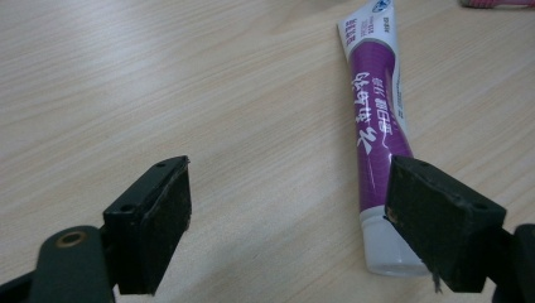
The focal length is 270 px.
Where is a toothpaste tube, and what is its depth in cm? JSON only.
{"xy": [366, 28], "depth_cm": 18.6}
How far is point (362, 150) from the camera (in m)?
0.137
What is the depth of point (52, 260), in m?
0.055
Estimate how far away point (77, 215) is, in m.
0.135
